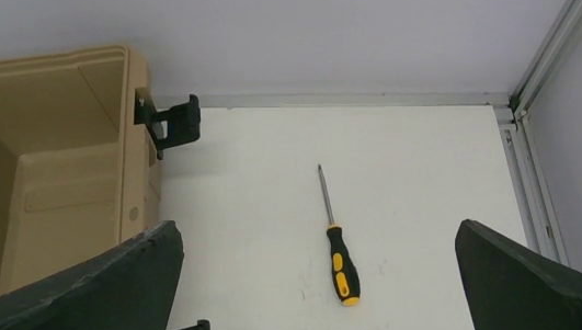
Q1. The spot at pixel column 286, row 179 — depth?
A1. In camera coordinates, the spot at pixel column 286, row 179 has a depth of 65.2 centimetres.

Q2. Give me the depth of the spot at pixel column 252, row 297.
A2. From the lens, the spot at pixel column 252, row 297 is about 57.3 centimetres away.

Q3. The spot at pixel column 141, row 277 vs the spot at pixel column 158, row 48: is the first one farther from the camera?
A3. No.

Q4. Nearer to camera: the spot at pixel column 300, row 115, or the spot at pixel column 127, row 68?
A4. In the comparison between the spot at pixel column 300, row 115 and the spot at pixel column 127, row 68, the closer to the camera is the spot at pixel column 127, row 68.

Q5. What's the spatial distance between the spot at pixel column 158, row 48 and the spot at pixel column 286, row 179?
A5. The vector from the spot at pixel column 158, row 48 to the spot at pixel column 286, row 179 has a length of 24.7 centimetres.

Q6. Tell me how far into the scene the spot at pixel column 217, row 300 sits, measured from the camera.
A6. In camera coordinates, the spot at pixel column 217, row 300 has a depth of 57.3 centimetres.

